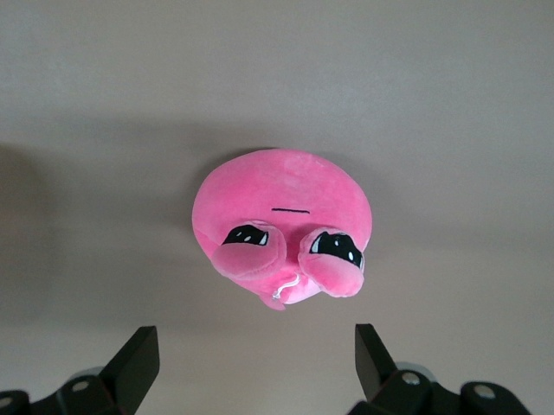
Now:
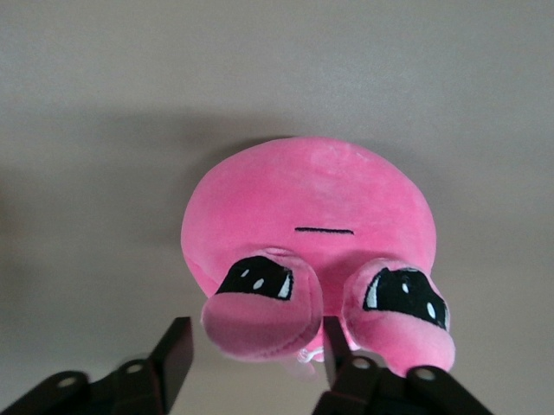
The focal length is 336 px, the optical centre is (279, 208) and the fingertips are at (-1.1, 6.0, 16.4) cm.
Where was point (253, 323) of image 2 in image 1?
[244, 256]
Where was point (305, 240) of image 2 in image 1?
[278, 216]
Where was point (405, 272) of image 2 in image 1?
[338, 235]
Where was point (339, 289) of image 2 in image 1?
[298, 245]
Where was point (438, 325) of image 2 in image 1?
[353, 263]
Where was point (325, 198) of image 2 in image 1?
[292, 190]
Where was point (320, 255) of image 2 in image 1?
[287, 225]
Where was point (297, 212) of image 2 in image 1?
[273, 198]
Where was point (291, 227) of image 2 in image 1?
[269, 208]
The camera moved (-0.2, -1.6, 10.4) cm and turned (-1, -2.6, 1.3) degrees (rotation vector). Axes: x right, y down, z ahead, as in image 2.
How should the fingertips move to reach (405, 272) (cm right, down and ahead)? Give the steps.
In image 1: (338, 235)
Lens distortion: small
Without the rotation = (338, 235) rotated by (1, 2.6, -1.3) degrees = (354, 228)
Disparity in x = 354 - 405 = -51 px
Pixels from centre = 354 - 279 = 75 px
Depth = (focal length × move right - pixels from centre × move ahead) / disparity = (336 × (-0.2) - 75 × 10.4) / (-51) = (-67.2 - 780) / (-51) = -847.2 / (-51) = 16.6 cm
Right of the camera = (x - centre x) × depth / focal length = (405 - 279) × 16.6 / 336 = 6.2 cm
Down from the camera = (y - centre y) × depth / focal length = (272 - 208) × 16.6 / 336 = 3.2 cm
Offset = (right, down, depth) - fingertips = (6.2, 3.2, 16.6) - (-1.1, 6.0, 16.4) = (7.3, -2.8, 0.2) cm
Between the fingers? no
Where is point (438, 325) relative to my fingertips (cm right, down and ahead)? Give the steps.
In image 1: (353, 263)
Lens distortion: small
Without the rotation = (353, 263) rotated by (1, 2.6, -1.3) degrees = (370, 256)
Disparity in y = 256 - 325 = -69 px
Pixels from centre = 256 - 208 = 48 px
Depth = (focal length × move down - pixels from centre × move ahead) / disparity = (336 × (-1.6) - 48 × 10.4) / (-69) = (-537.6 - 499.2) / (-69) = -1036.8 / (-69) = 15.0 cm
Right of the camera = (x - centre x) × depth / focal length = (438 - 279) × 15.0 / 336 = 7.1 cm
Down from the camera = (y - centre y) × depth / focal length = (325 - 208) × 15.0 / 336 = 5.2 cm
Offset = (right, down, depth) - fingertips = (7.1, 5.2, 15.0) - (-1.1, 6.0, 16.4) = (8.2, -0.8, -1.4) cm
Between the fingers? no
